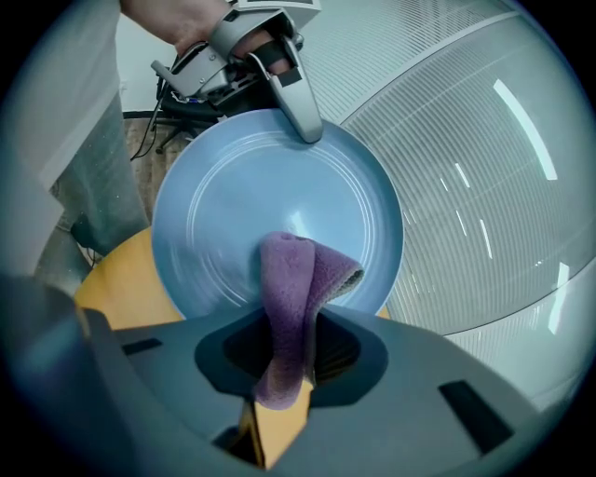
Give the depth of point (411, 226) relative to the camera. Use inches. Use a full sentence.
The distance between the lens and point (411, 226) is 17.9 in.
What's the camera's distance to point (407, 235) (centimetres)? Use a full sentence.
The distance between the lens and point (407, 235) is 47.0 cm.
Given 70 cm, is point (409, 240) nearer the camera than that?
Yes
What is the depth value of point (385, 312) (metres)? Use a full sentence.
The range from the camera to point (385, 312) is 0.529 m.
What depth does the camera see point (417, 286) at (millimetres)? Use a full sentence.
Relative to the camera, point (417, 286) sits at a depth of 464 mm.
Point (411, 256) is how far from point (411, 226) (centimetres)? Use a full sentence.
The actual distance between point (411, 226) and point (411, 256) is close to 12.3 cm.
